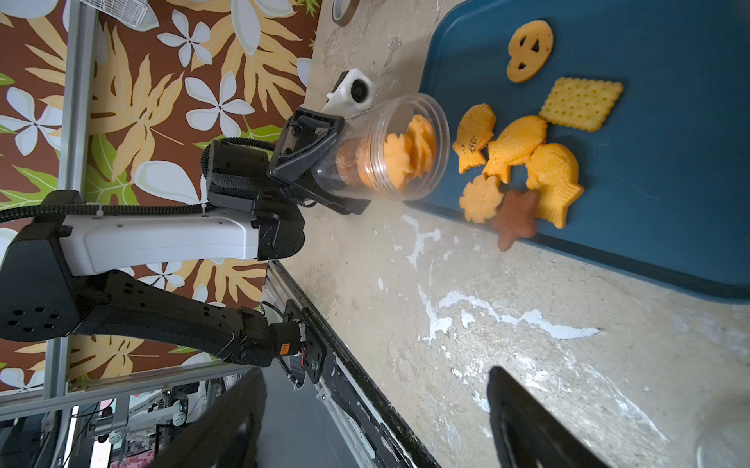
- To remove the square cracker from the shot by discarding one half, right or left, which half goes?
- right
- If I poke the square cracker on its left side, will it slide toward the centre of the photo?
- no
